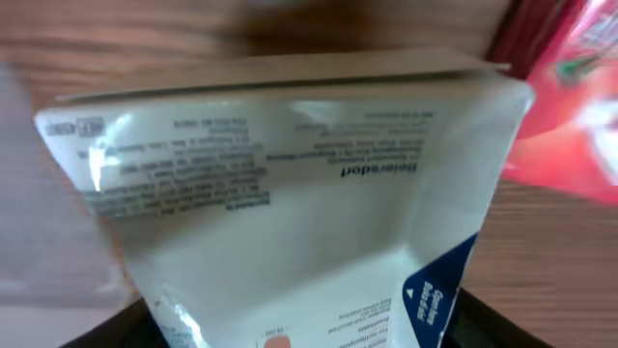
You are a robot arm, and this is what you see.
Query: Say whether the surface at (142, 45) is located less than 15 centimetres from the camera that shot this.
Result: yes
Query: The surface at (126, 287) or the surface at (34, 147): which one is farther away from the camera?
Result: the surface at (126, 287)
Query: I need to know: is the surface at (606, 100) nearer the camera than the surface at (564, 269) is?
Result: yes
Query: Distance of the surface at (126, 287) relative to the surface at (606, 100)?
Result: 24.7 centimetres
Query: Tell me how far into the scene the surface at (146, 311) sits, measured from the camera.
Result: 6.6 centimetres
